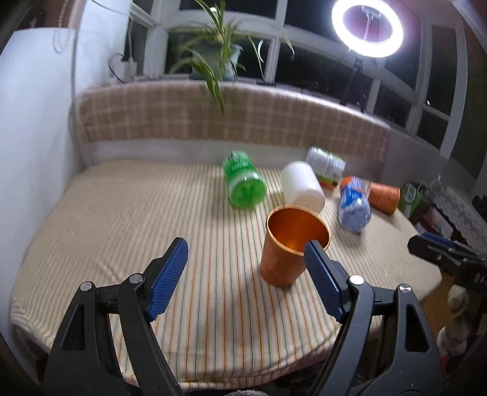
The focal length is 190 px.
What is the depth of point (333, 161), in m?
0.406
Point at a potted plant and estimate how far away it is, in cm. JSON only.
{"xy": [213, 50], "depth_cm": 39.8}
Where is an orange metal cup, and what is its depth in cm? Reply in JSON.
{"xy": [291, 226], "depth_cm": 22.8}
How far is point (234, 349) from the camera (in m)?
0.144
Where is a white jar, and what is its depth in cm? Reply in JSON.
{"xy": [301, 189], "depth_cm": 30.0}
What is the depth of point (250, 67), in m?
1.013
